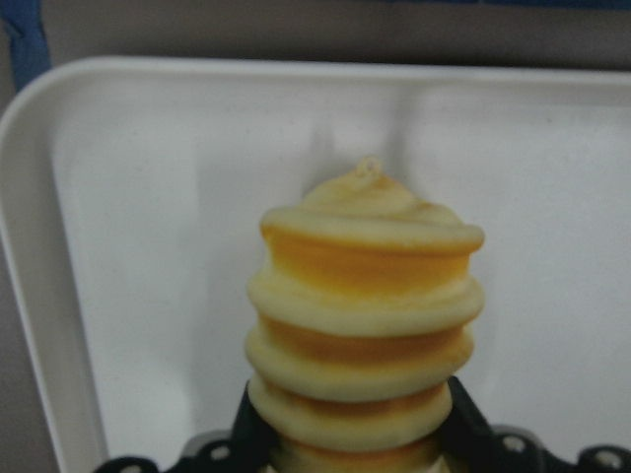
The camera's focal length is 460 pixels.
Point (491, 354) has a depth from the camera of 16 centimeters.
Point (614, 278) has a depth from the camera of 15 centimeters.
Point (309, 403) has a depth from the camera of 11 centimeters.
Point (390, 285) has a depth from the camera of 10 centimeters.
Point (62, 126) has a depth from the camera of 12 centimeters.
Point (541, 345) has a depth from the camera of 16 centimeters.
